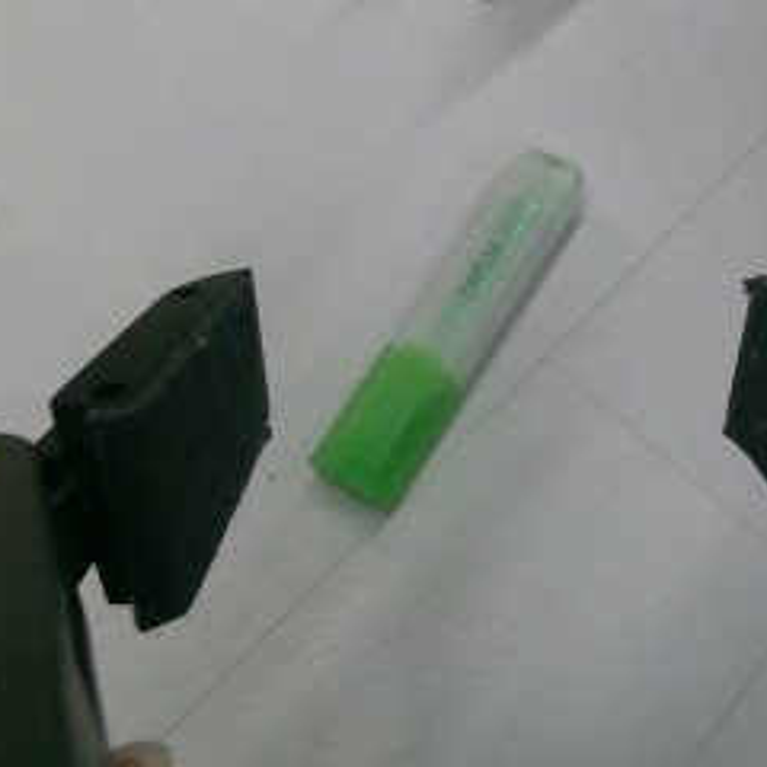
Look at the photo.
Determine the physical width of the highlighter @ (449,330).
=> 2.3 cm
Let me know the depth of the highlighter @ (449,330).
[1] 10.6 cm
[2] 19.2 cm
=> 2
